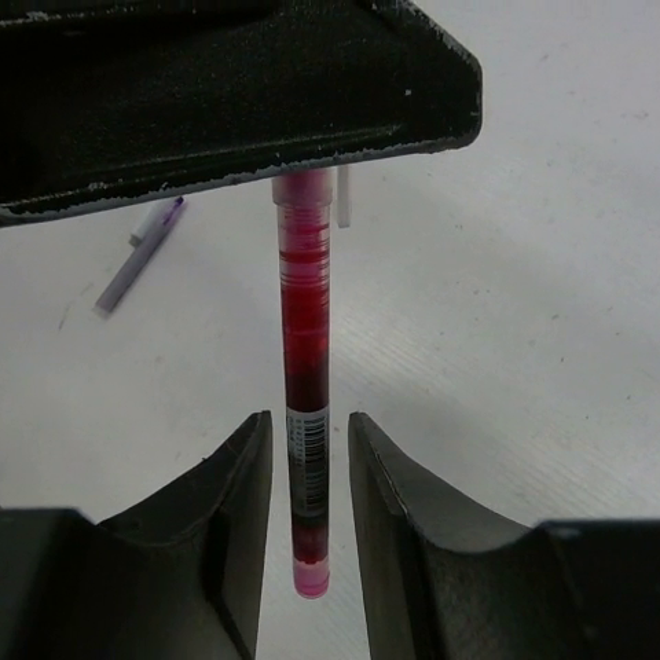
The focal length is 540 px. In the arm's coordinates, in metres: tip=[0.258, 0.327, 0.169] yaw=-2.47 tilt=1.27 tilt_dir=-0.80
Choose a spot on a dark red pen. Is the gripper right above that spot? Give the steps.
Dark red pen: pixel (304, 318)
Spot straight below the gripper: (407, 475)
Offset right in the picture ≈ 0.015 m (measured parallel to the ground, though from here the point appears left of the landing spot)
Offset up in the picture ≈ 0.005 m
Picture right, in the arm's axes = (cos(yaw), sin(yaw)) = (cos(-2.47), sin(-2.47)) = (-0.783, -0.622)
Picture up, in the arm's axes = (-sin(yaw), cos(yaw)) = (0.622, -0.783)
Move = offset right × picture right + offset up × picture up = 0.015 × (-0.783, -0.622) + 0.005 × (0.622, -0.783) = (-0.009, -0.013) m
Target = tip + move = (0.258, 0.327) + (-0.009, -0.013) = (0.249, 0.314) m
Distance to move = √((-0.009)² + (-0.013)²) = 0.016 m
Lined up (within 0.02 m)? 0.016 < 0.02, so yes
